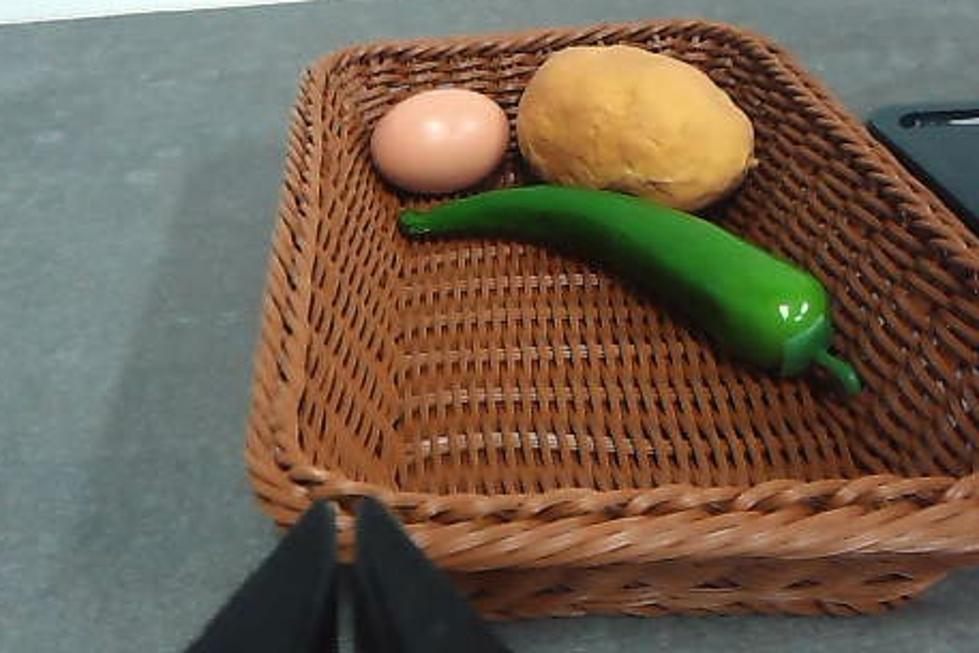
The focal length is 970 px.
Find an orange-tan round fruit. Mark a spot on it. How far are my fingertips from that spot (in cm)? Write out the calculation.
Where the fingertips would meet: pixel (353, 528), depth ≈ 12.3 cm
Orange-tan round fruit: pixel (626, 120), depth ≈ 35.8 cm
Forward = object depth - fingertip depth = 35.8 - 12.3 = 23.5 cm
Right of the fingertips ≈ 10.2 cm
Down from the fingertips ≈ -9.4 cm
Distance = sqrt(forward^2 + right^2 + down^2) = sqrt(23.5^2 + 10.2^2 + (-9.4)^2) = 27.3 cm
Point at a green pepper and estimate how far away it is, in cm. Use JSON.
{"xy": [765, 309], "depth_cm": 29.1}
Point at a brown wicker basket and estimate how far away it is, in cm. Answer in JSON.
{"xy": [560, 442], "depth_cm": 28.7}
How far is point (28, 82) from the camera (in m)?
0.608
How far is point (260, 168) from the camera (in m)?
0.474
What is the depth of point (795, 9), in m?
0.613
